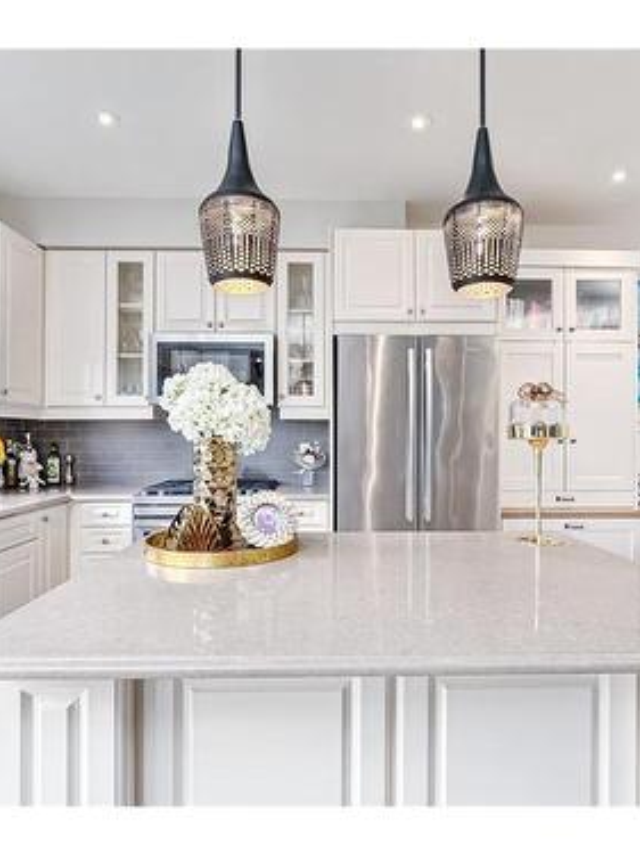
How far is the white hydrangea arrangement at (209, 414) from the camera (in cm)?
162.3
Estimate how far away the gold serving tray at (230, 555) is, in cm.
156.2
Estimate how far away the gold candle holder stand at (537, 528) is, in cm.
179.9
